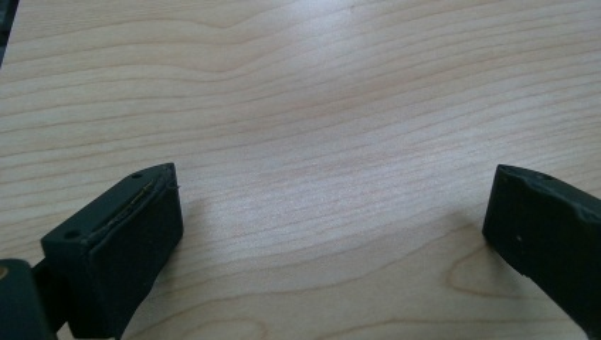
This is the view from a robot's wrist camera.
### Camera-to-point at column 370, row 89 range? (Unit: millimetres) Leave out the unit.
118

### Depth to the point at column 380, row 250, please. (Unit: millimetres) Leave out the unit.
93

### Estimate the real-world distance between the point at column 380, row 250 and the point at column 579, row 17. (Unit: millimetres) Leave out the unit.
138

### The point at column 579, row 17 and the point at column 394, row 289: which of them is farther from the lens?
point at column 579, row 17

### Estimate the distance between the camera and the point at column 389, row 156. (Unit: millimetres) Leave out the unit.
106

### Which of the point at column 21, row 245 and the point at column 26, row 275 is at the front, depth-wise?
point at column 26, row 275

### If you measured straight from the point at column 394, row 289 to the point at column 389, row 156 with a ruler, what would you get? (Unit: millimetres) Leave out the unit.
43

